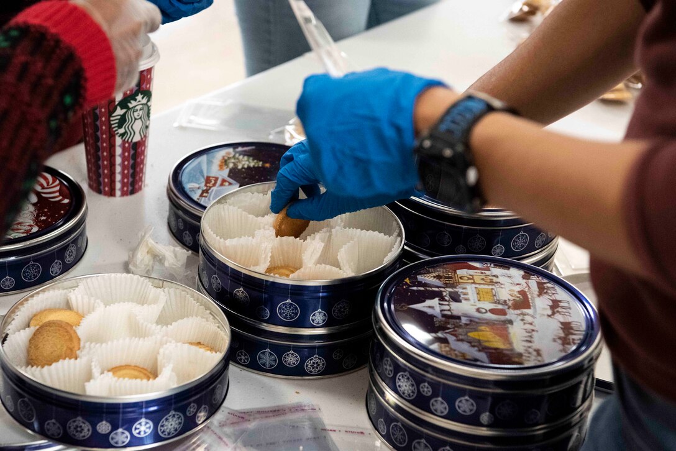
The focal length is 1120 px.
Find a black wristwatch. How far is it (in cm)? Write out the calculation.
Position in the image: (455, 153)
Endpoints: (443, 202), (470, 94)
Span in pixels = √((470 - 443)² + (202 - 94)²) = 111 px
True span ≈ 7.9 cm
Distance = focal length · true span / span in pixels = 1120 · 7.9 / 111 = 79.7 cm
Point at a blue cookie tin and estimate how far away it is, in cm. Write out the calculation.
Position in the image: (486, 343)
Endpoints: (374, 325), (596, 359)
Span in pixels = √((596 - 374)² + (359 - 325)²) = 225 px
True span ≈ 19.0 cm
Distance = focal length · true span / span in pixels = 1120 · 19.0 / 225 = 94.6 cm
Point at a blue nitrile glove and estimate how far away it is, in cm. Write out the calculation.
Position in the image: (353, 143)
Endpoints: (297, 216), (406, 73)
Span in pixels = √((406 - 297)² + (216 - 73)²) = 180 px
True span ≈ 13.9 cm
Distance = focal length · true span / span in pixels = 1120 · 13.9 / 180 = 86.5 cm
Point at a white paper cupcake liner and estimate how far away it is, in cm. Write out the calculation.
Position in the image: (38, 307)
Endpoints: (7, 327), (69, 290)
Span in pixels = √((69 - 7)² + (327 - 290)²) = 72 px
True span ≈ 6.5 cm
Distance = focal length · true span / span in pixels = 1120 · 6.5 / 72 = 101.1 cm
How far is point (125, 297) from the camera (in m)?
1.034
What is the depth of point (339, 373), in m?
1.057
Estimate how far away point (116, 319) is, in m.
0.996
